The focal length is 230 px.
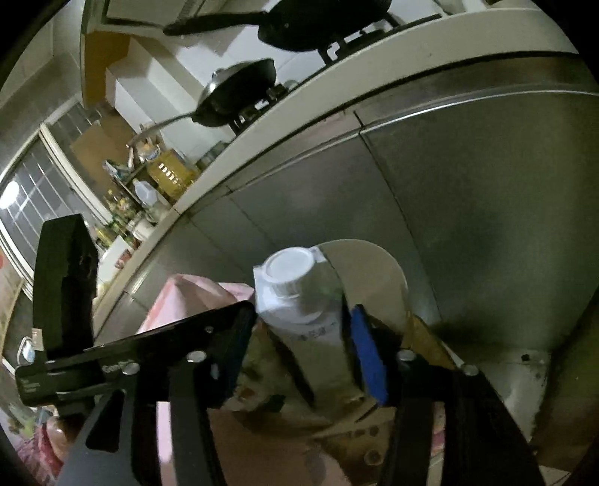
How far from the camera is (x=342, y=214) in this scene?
1.192 ft

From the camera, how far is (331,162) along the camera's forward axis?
0.952 ft

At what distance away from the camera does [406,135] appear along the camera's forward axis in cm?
20.4

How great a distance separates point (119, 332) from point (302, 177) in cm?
81.0

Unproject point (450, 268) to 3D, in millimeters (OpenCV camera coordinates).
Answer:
(242, 21, 316)

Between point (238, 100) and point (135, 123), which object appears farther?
point (135, 123)

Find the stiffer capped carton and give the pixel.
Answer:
[300,295]

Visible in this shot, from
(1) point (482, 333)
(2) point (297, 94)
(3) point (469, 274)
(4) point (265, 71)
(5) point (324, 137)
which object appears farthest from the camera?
(4) point (265, 71)

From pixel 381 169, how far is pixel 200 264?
2.517ft

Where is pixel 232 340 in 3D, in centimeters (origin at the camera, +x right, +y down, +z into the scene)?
(-2.9, 3.6, 8.9)

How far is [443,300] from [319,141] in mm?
369

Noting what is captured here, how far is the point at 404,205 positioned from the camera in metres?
0.28

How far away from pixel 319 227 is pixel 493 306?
377 millimetres

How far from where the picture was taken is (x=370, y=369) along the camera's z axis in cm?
8.0

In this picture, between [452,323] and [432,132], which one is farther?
[452,323]

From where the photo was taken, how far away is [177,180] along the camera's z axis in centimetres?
91.2

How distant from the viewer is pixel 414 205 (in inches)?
10.64

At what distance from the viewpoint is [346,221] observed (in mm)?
374
